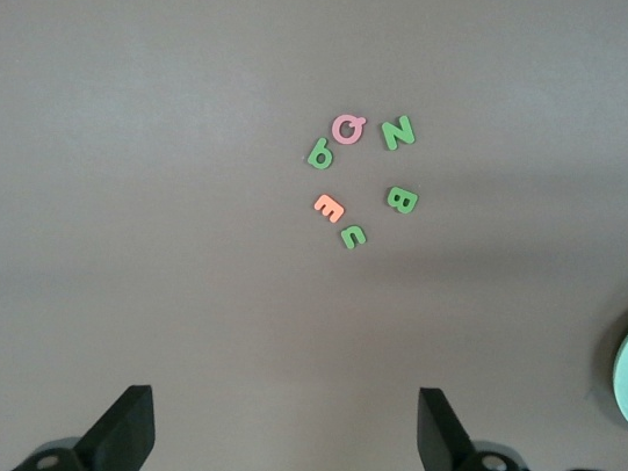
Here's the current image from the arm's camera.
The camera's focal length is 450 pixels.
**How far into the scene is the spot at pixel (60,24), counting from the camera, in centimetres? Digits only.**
49.5

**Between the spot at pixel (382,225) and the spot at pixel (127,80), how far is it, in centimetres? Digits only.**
33.4

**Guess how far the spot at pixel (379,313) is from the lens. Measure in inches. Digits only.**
21.8

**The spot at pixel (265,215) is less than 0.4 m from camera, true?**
no

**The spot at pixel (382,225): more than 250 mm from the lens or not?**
yes

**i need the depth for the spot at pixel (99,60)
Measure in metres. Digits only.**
0.502

